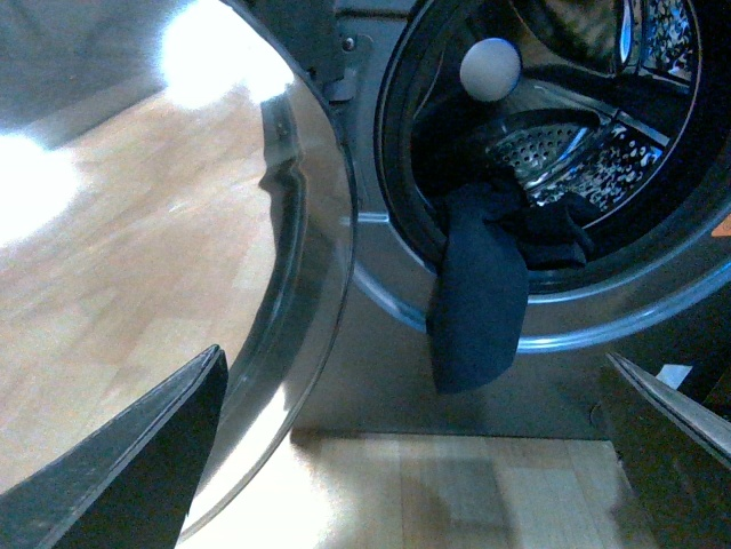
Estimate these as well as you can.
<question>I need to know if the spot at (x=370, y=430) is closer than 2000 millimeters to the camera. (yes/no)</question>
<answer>yes</answer>
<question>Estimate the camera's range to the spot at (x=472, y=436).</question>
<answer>About 706 millimeters from the camera.</answer>
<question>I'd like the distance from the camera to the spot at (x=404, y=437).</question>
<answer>Looks like 701 millimeters.</answer>
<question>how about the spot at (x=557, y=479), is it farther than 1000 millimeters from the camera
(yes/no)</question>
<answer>no</answer>
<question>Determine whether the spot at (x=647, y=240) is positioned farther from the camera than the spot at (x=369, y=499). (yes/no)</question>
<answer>no</answer>
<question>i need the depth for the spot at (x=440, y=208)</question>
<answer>Depth: 578 millimeters.</answer>
